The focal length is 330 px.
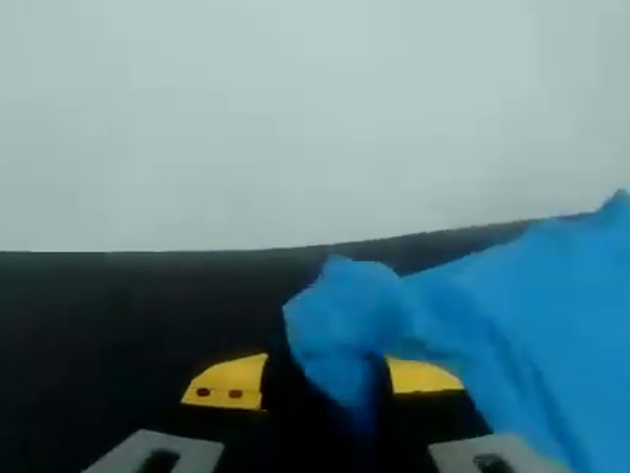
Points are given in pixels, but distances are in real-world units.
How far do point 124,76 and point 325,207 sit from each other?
0.619ft

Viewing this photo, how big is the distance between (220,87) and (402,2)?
0.514ft

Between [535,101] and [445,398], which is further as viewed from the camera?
[535,101]

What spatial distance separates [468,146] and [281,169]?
16.6cm

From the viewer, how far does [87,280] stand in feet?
0.62

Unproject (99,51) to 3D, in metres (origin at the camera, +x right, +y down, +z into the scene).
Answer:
(-0.165, -0.133, 0.176)

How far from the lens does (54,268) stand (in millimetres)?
197

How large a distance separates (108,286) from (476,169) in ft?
1.03

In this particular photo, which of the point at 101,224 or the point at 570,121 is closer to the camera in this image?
the point at 101,224

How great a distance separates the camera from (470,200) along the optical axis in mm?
282

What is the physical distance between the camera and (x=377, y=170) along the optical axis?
25.4 cm

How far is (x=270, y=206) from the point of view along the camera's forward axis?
0.25 meters

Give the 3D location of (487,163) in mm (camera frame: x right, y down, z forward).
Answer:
(161, -67, 270)

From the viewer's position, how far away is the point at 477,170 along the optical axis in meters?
0.27

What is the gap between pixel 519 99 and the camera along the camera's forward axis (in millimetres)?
251

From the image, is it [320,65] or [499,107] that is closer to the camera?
[320,65]

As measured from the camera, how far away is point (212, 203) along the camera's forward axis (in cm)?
24.0

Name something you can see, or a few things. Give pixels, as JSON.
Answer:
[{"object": "blue cloth", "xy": [607, 351]}, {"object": "black counter", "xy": [33, 334]}]
